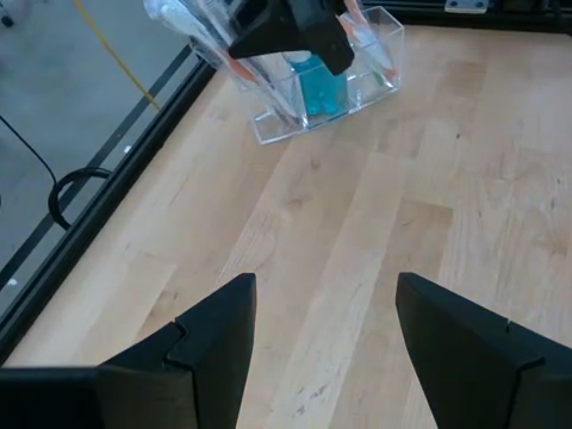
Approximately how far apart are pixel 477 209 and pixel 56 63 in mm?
2786

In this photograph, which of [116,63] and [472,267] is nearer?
[472,267]

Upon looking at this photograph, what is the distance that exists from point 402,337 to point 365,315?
0.03m

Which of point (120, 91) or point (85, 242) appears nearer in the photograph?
point (85, 242)

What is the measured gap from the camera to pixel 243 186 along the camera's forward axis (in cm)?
42.3

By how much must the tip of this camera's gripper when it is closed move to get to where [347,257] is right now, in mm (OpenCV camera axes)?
(45, 20, 244)

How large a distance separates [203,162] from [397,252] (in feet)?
0.80

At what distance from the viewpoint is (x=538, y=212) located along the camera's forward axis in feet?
1.12

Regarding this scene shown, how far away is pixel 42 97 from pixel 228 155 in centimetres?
231.2

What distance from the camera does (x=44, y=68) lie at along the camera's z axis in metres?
2.42

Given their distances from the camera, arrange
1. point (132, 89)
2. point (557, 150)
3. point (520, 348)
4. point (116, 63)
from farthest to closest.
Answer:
point (116, 63)
point (132, 89)
point (557, 150)
point (520, 348)

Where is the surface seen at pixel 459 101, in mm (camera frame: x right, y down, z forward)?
(195, -126, 431)

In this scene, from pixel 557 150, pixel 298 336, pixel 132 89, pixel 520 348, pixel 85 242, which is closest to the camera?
pixel 520 348

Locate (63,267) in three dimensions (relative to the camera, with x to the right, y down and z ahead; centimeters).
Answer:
(-23.2, 5.5, 40.1)

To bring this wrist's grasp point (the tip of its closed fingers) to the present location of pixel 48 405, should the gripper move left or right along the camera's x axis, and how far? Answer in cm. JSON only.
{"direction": "left", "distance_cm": 3.4}

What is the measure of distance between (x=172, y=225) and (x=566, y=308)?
1.193 feet

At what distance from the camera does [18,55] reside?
257.1 centimetres

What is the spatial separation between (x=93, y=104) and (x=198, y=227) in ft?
6.66

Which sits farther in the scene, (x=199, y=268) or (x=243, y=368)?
(x=199, y=268)

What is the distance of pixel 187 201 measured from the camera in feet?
1.40

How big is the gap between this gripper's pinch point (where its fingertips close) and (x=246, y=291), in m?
0.03

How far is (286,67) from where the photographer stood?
0.40 metres

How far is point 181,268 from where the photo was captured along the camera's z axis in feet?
1.25

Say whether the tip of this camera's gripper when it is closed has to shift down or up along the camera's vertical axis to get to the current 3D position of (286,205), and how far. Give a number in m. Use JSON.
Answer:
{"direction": "up", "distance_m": 0.029}

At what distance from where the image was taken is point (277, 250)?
1.219 ft

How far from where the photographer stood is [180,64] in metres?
2.15

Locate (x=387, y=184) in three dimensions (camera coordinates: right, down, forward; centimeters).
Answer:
(10.3, -3.1, 38.9)
